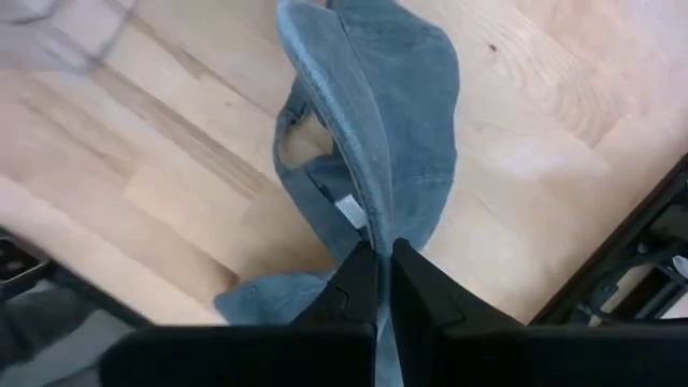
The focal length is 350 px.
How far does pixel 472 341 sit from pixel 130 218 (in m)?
0.34

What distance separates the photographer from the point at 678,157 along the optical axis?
0.965 feet

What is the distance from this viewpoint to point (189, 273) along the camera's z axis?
1.063 ft

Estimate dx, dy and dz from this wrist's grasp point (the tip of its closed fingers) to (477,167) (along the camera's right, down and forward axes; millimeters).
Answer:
(104, -43, 191)

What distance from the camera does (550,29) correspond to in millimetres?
279

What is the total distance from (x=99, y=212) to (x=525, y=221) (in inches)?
15.24

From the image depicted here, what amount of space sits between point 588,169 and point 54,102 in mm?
469

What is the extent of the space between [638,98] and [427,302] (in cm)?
33.4

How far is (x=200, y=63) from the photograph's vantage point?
11.41 inches

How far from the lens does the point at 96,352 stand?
33.8cm

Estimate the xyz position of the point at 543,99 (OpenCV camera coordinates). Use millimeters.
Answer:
(166, -81, 288)

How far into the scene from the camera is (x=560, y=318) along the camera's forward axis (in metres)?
0.30

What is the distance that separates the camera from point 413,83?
276mm

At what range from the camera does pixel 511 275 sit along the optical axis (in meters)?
0.32

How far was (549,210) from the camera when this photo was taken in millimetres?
305

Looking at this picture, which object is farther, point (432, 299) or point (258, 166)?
point (258, 166)

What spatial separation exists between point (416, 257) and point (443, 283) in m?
0.02

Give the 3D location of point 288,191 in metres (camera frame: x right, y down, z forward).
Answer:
(-0.050, -0.003, 0.302)

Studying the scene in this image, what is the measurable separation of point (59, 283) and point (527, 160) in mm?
443

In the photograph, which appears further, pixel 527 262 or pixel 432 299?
pixel 527 262

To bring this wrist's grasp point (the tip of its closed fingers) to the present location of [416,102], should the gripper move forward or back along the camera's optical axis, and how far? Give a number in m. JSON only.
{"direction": "forward", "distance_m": 0.168}

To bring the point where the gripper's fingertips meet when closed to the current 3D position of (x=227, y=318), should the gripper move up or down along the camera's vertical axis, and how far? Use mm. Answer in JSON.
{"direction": "down", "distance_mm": 92}

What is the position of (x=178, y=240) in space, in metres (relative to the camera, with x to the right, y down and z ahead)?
(-0.154, 0.042, 0.318)

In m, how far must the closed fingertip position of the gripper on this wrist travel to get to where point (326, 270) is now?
0.21

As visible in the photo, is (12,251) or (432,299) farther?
(12,251)
